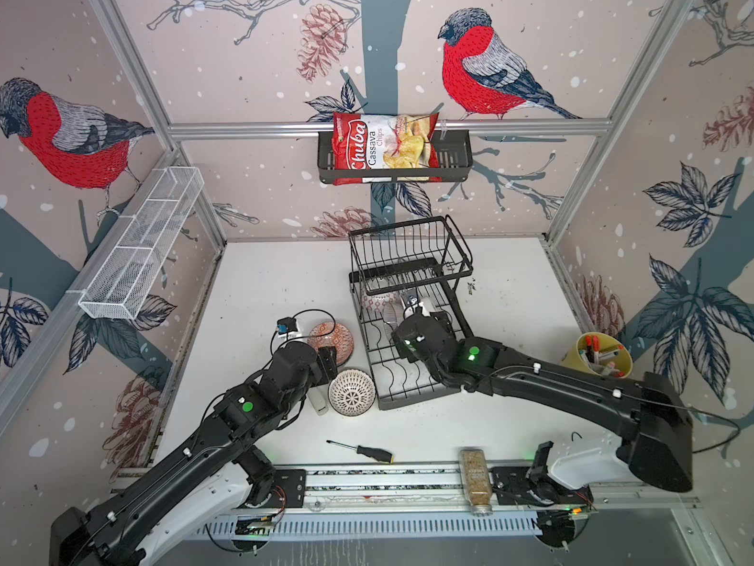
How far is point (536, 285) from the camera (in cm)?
110.3
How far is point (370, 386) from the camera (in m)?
0.85
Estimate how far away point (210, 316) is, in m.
1.04
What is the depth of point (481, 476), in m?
0.72
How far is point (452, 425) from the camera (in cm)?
83.4
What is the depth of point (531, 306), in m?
1.05
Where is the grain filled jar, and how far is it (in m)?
(474, 467), 0.731 m
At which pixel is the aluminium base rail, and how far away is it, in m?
(419, 499), 0.737 m
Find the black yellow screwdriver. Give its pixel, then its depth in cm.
(382, 455), 77.6 cm
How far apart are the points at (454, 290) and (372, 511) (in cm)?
55.3
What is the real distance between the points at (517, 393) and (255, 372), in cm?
41.7
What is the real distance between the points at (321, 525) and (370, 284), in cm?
57.6
